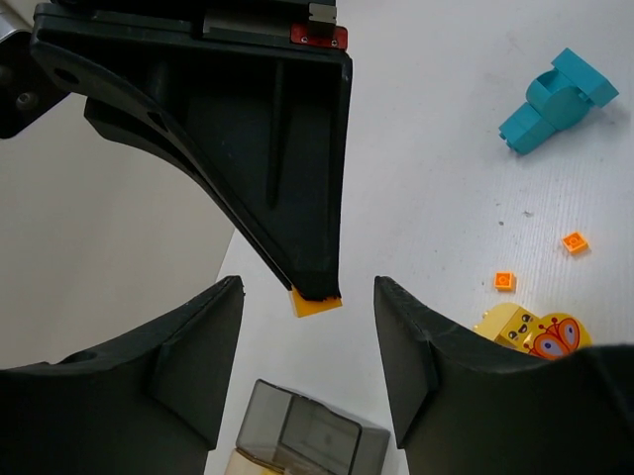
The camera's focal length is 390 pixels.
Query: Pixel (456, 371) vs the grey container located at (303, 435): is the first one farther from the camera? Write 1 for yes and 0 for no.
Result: 0
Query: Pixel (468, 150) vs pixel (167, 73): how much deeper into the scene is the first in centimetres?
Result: 36.2
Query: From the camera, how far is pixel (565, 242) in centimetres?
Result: 36.5
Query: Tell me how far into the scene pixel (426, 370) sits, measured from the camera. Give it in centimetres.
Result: 7.6
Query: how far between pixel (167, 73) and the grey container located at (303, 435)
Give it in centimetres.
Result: 45.4
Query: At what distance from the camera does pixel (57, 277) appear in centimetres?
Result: 52.0
